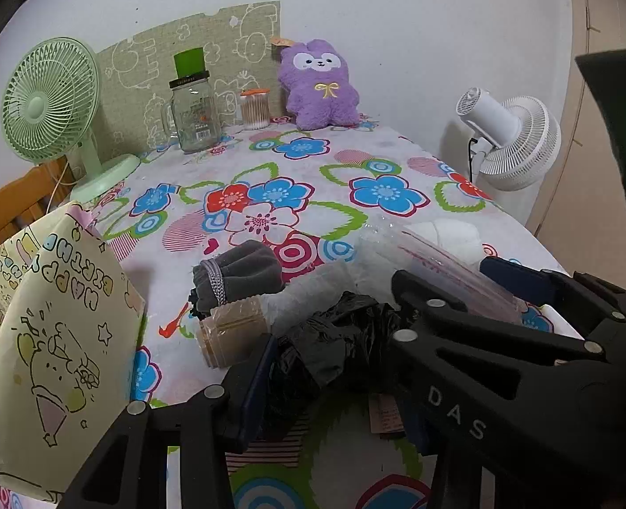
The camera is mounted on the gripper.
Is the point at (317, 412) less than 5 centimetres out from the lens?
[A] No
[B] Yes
[A] No

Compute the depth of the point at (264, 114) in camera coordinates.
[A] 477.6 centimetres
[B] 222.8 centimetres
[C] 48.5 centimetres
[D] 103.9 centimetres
[C] 48.5 centimetres

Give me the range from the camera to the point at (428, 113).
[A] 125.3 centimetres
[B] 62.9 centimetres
[B] 62.9 centimetres

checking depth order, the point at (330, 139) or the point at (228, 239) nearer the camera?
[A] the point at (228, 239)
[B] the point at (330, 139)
[A] the point at (228, 239)

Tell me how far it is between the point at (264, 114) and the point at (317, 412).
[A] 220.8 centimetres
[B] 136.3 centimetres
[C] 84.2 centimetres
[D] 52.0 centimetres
[D] 52.0 centimetres

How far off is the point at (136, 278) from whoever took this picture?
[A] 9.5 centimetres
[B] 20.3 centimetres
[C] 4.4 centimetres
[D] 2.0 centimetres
[B] 20.3 centimetres

